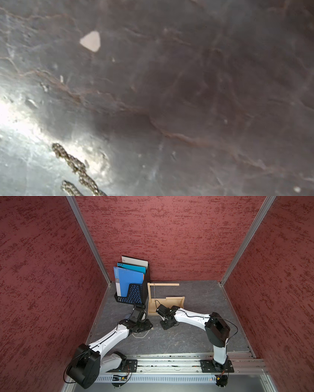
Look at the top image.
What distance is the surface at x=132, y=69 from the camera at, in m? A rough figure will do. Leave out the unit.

0.12

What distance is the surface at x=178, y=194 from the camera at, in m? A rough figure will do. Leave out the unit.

0.14

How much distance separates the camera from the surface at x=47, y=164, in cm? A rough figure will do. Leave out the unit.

12

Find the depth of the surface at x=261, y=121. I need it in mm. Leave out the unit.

142

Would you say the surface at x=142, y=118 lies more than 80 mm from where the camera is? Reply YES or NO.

YES

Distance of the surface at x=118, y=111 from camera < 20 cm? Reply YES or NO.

YES

